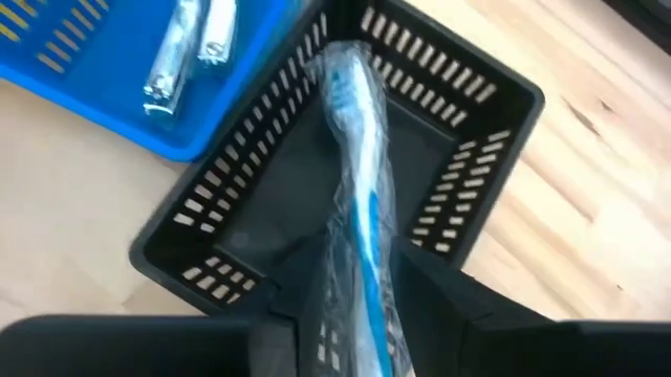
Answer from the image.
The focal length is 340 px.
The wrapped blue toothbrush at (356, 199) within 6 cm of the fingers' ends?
yep
